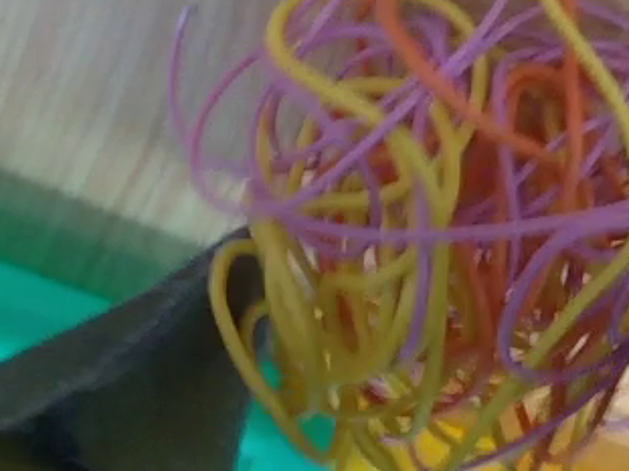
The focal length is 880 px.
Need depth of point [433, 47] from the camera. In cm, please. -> It's 12.0cm away.
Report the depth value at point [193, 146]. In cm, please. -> I'd say 16.3cm.
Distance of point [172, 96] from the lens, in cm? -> Its depth is about 15.5cm.
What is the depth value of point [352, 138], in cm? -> I'd say 11.3cm.
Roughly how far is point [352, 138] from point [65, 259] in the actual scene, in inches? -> Somewhere around 4.0in.
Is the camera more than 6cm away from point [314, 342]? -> yes
